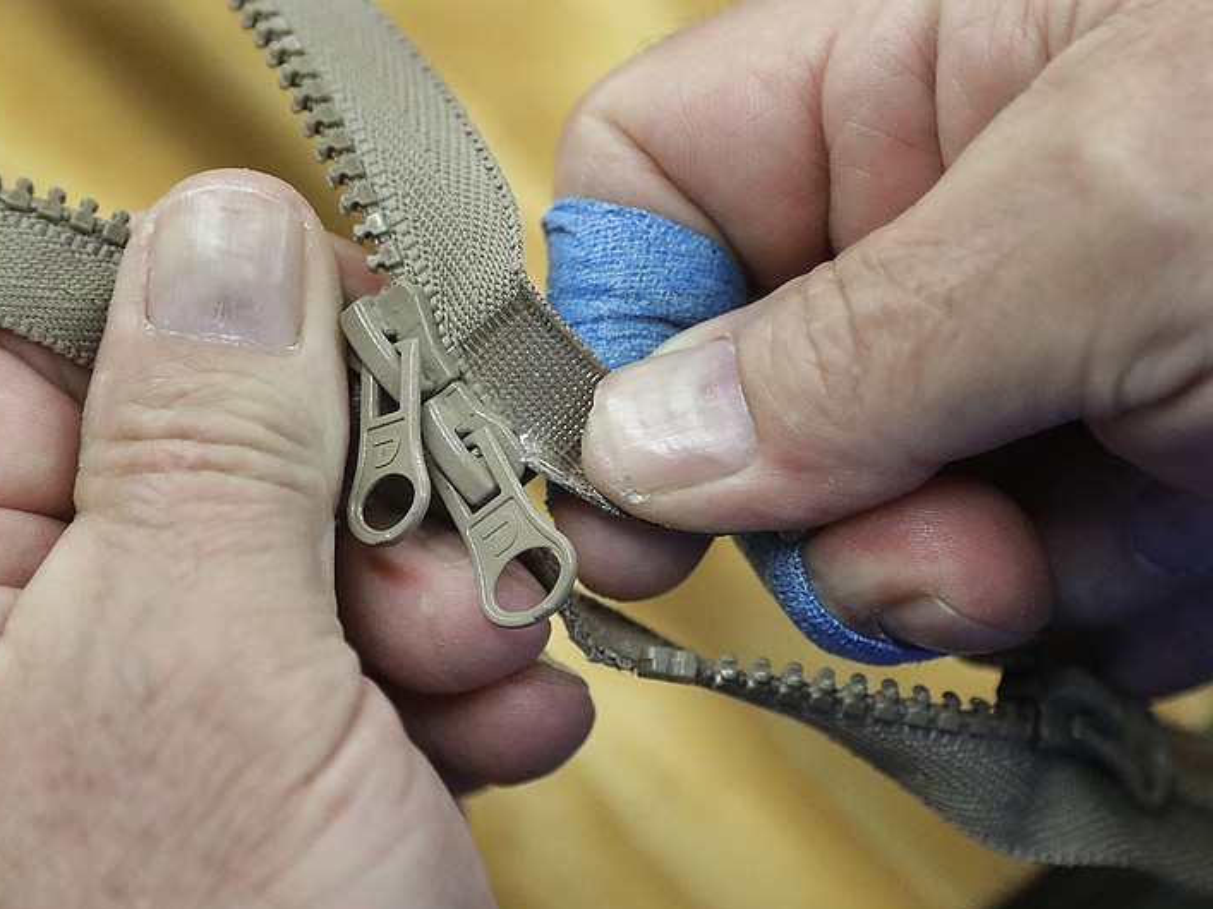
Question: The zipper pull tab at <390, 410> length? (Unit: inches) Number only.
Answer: 0.9

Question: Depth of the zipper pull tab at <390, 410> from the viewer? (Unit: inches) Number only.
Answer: 6.9

